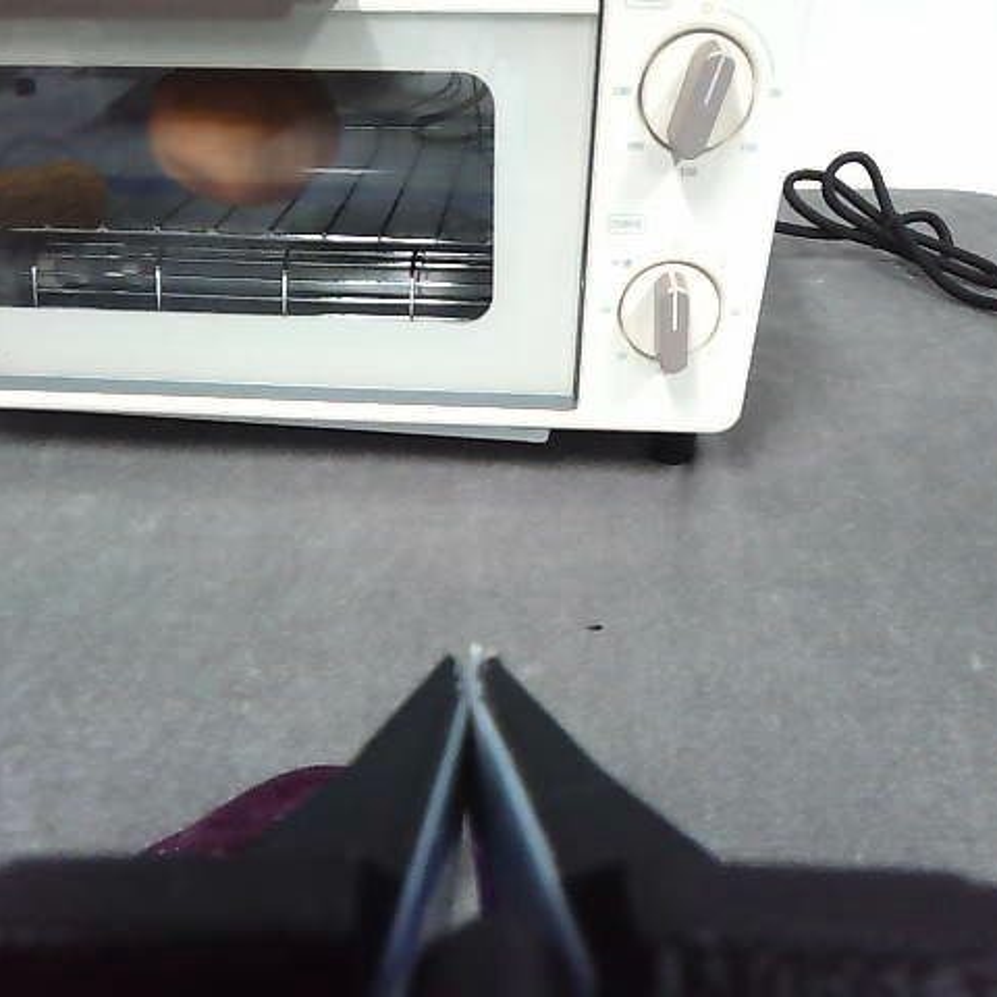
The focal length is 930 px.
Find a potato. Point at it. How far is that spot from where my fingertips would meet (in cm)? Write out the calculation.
Where the fingertips would meet: at (476, 675), depth ≈ 13.4 cm
Potato: at (244, 129), depth ≈ 32.7 cm
Ahead = object depth - fingertip depth = 32.7 - 13.4 = 19.3 cm
Right of the fingertips ≈ -8.1 cm
Down from the fingertips ≈ -15.3 cm
Total distance = √(ahead² + right² + down²) = √(19.3² + (-8.1)² + (-15.3)²) = 25.9 cm
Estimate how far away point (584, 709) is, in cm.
28.5
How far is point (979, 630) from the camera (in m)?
0.318
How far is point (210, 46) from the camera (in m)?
0.305
